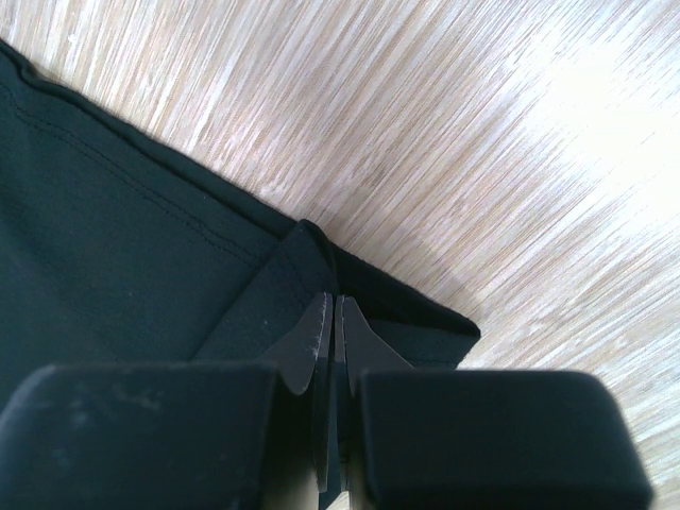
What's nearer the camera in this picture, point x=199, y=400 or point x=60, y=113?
point x=199, y=400
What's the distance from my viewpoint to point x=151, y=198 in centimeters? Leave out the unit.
19.5
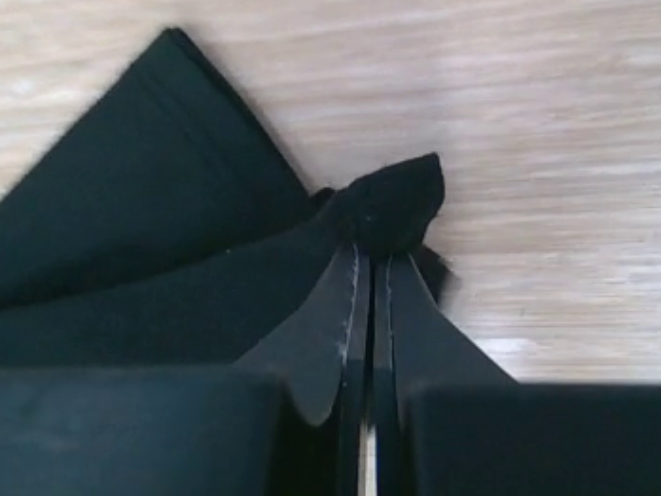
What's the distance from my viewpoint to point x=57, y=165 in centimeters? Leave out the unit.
27.8
